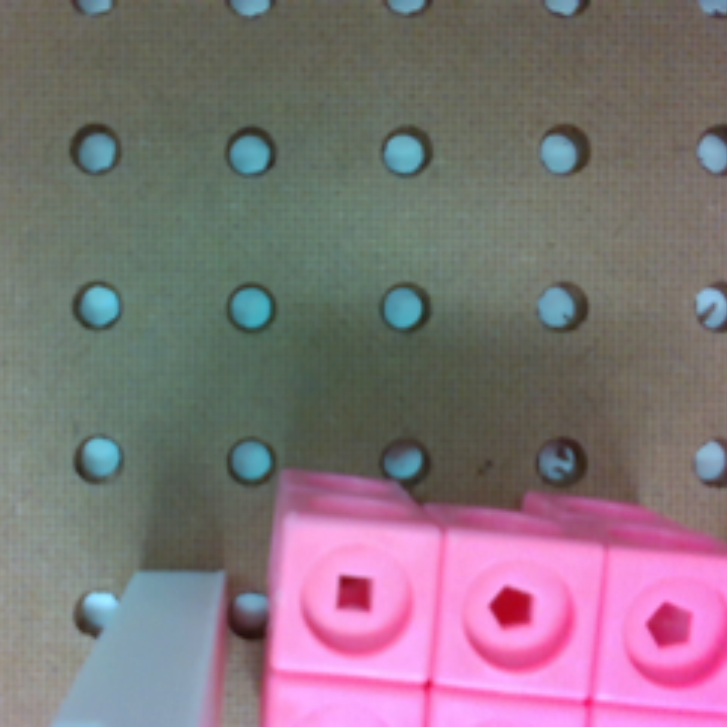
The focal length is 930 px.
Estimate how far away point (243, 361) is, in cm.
15.2
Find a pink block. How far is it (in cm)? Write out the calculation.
Location: (519, 583)
Edges: (498, 692), (517, 514)
Size in the image = sqrt((517 - 498)^2 + (692 - 514)^2) = 179 px
Actual size: about 2.3 cm
Depth = focal length * actual size / size in the image = 930 * 2.3 / 179 = 11.9 cm
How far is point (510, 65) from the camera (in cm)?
15.0
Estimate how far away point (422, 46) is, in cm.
15.0
